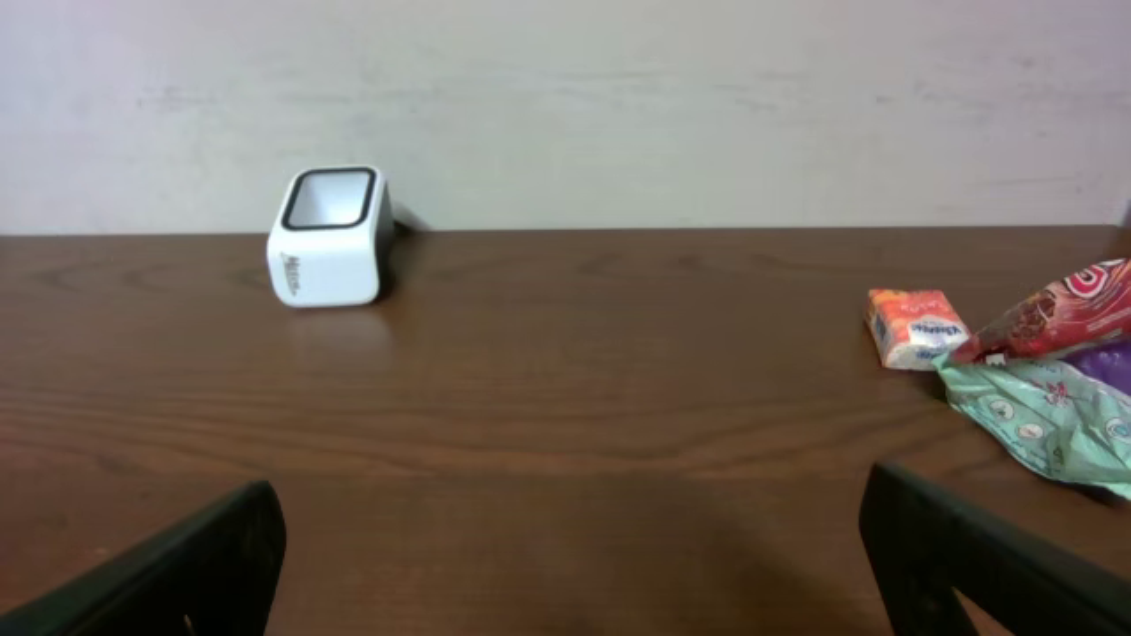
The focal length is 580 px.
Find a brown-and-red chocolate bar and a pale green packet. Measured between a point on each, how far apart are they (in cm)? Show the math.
Brown-and-red chocolate bar: pixel (1078, 311), depth ≈ 31.7 cm
Pale green packet: pixel (1054, 414), depth ≈ 31.1 cm
Gap across the image ≈ 5.9 cm
Depth gap = 31.7 − 31.1 = 0.6 cm
Distance = √(gap across the image² + depth gap²) = √(5.9² + 0.6²) = 5.9 cm
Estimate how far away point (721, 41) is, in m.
0.521
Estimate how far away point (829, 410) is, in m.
0.363
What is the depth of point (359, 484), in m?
0.322
